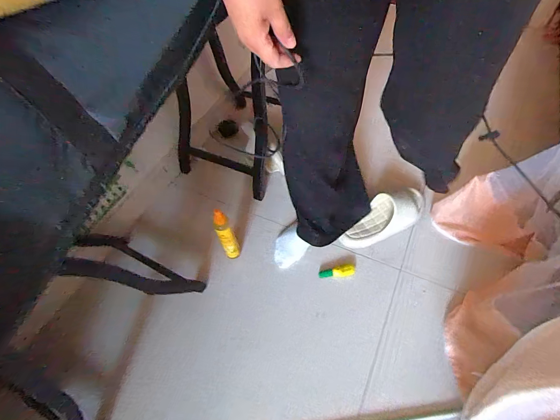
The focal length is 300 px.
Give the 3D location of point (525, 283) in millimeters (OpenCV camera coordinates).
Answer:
(507, 151, 622)

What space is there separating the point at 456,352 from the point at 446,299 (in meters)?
0.129

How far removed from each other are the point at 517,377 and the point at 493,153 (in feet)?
1.845

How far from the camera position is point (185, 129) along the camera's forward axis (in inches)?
39.38

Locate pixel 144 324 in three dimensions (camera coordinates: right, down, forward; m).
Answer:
(-0.358, 0.302, 0.794)

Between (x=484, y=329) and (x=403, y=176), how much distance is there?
0.494 m

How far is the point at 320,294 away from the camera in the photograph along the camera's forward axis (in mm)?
810

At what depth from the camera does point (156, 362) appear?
771 millimetres

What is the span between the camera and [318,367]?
0.730 meters

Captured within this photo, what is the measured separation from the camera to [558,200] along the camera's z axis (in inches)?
25.66

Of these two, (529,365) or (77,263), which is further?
(77,263)

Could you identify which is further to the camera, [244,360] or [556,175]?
[244,360]

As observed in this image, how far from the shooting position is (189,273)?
40.81 inches

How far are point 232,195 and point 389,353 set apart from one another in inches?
27.59

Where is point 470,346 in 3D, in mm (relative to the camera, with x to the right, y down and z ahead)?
(419, 300, 664)

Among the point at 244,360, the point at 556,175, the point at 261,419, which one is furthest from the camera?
the point at 244,360

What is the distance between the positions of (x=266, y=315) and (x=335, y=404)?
261 mm

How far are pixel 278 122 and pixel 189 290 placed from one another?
51.8cm

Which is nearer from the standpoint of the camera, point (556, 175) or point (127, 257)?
point (556, 175)

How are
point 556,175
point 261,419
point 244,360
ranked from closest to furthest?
1. point 556,175
2. point 261,419
3. point 244,360

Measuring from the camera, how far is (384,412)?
2.137 ft

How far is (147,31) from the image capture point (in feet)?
1.237

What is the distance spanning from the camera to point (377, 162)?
976 mm
